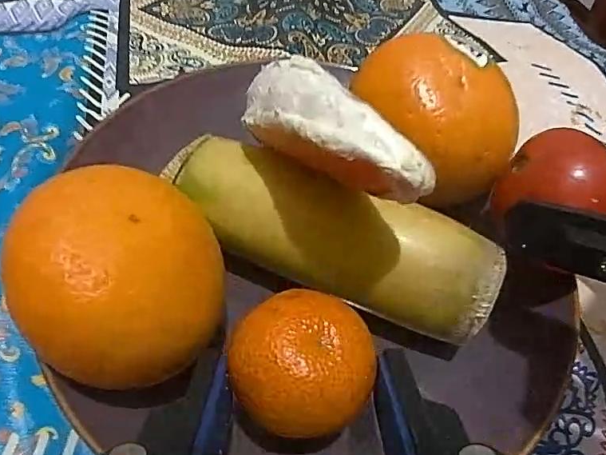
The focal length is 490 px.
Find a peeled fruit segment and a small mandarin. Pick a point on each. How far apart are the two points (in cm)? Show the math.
Peeled fruit segment: at (332, 135), depth ≈ 10.9 cm
Small mandarin: at (302, 363), depth ≈ 10.5 cm
Gap in the image plane ≈ 5.1 cm
Depth gap = 10.9 - 10.5 = 0.4 cm
Straight-line distance = √(gap in the image plane² + depth gap²) = √(5.1² + 0.4²) = 5.1 cm
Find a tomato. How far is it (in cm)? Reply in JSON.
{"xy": [559, 174], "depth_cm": 14.0}
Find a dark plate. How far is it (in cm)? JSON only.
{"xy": [511, 387], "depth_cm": 14.8}
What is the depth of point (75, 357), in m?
0.108
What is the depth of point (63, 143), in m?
0.185
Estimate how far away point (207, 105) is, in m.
0.201
